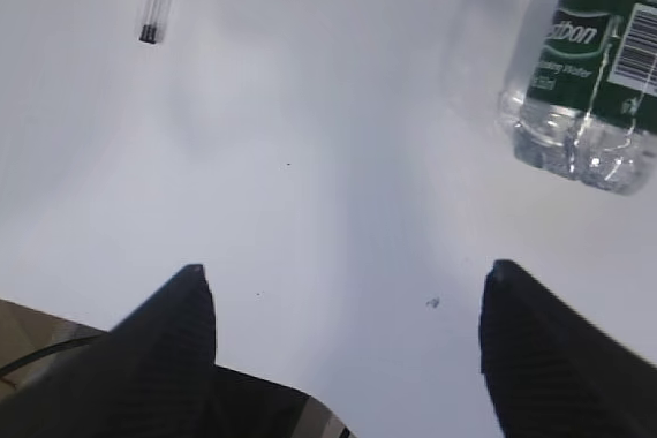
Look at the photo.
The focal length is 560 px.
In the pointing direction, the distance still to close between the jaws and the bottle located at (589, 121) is 11.0 cm.
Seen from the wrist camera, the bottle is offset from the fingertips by 10.0 cm to the right.
